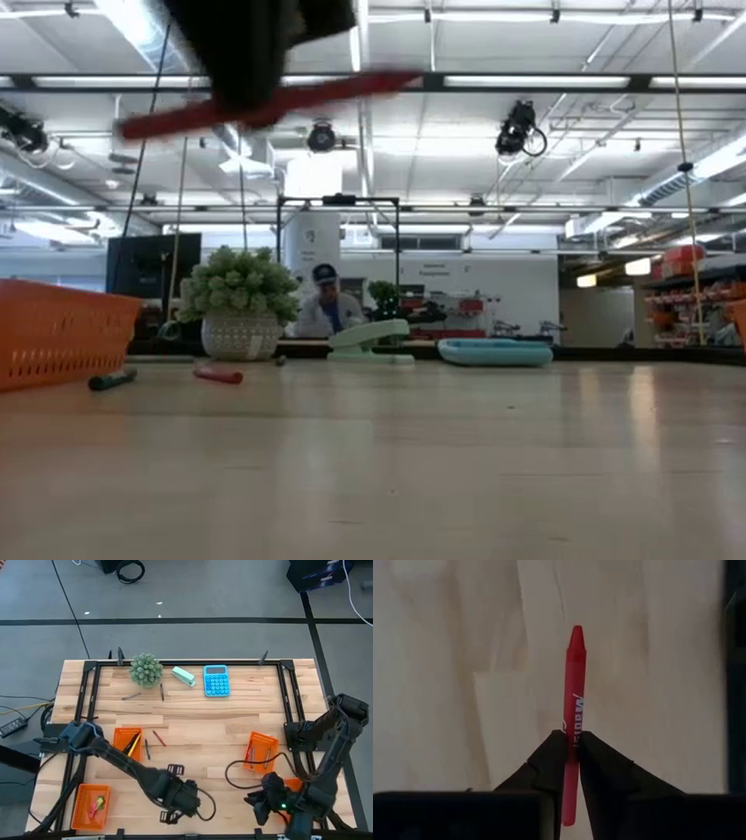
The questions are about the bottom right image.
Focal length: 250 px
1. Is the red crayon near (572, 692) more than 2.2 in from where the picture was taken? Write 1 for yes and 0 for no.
1
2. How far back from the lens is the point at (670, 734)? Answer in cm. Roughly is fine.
21
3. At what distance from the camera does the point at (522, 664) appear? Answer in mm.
200
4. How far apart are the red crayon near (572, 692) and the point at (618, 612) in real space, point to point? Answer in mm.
122
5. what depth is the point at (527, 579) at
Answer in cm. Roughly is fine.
19
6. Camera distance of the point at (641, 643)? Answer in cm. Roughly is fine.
20
